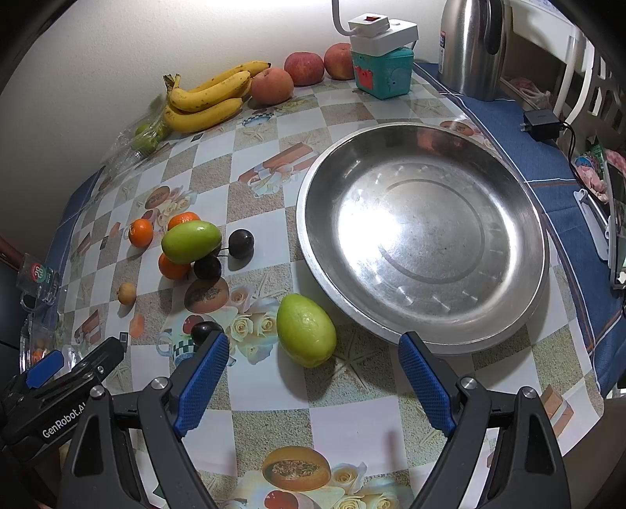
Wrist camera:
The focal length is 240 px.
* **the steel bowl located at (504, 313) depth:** 141 mm.
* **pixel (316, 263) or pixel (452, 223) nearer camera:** Pixel (316, 263).
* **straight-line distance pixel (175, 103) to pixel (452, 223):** 472 mm.
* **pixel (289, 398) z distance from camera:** 164 mm.
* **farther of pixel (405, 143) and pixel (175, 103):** Pixel (175, 103).
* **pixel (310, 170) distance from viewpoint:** 207 mm.
